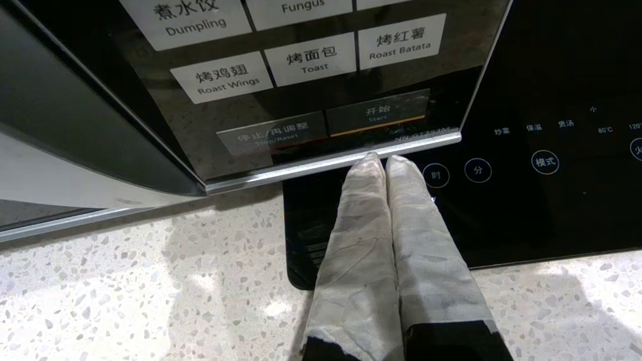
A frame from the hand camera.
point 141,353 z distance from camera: 6.6 in
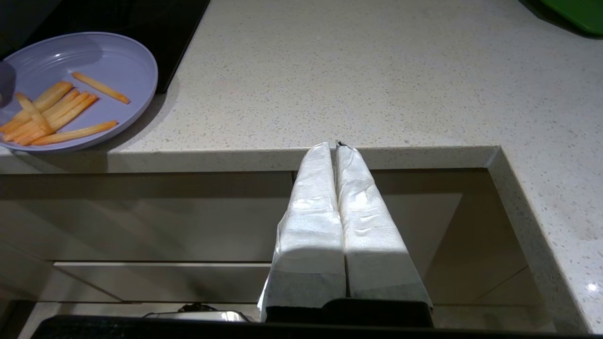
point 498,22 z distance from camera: 16.9 in
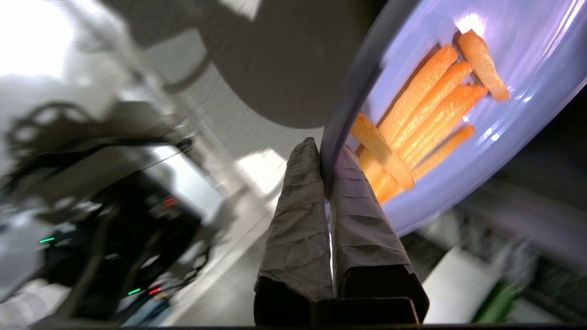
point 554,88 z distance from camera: 7.5 in
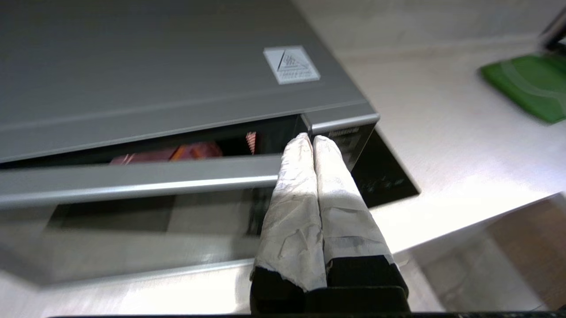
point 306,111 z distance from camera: 13.7 in
